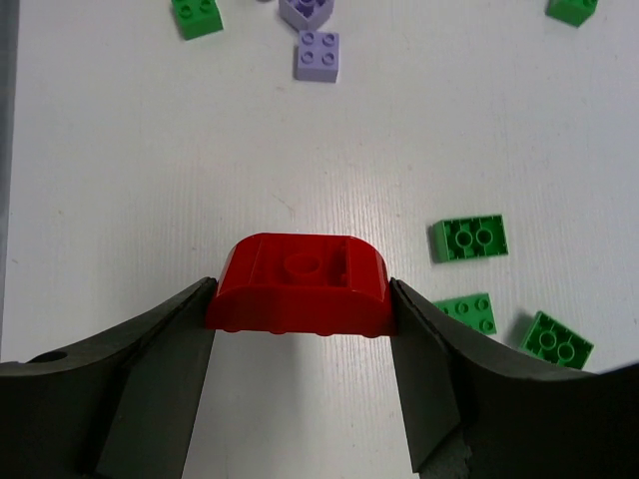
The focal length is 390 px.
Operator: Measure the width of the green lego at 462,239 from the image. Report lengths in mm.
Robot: About 30 millimetres.
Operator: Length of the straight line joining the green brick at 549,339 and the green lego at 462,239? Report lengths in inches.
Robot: About 3.9 inches.
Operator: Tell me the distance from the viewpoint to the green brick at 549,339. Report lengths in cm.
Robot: About 28.8 centimetres.
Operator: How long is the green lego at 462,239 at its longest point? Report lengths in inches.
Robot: About 2.1 inches.
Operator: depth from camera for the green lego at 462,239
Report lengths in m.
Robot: About 0.297 metres.
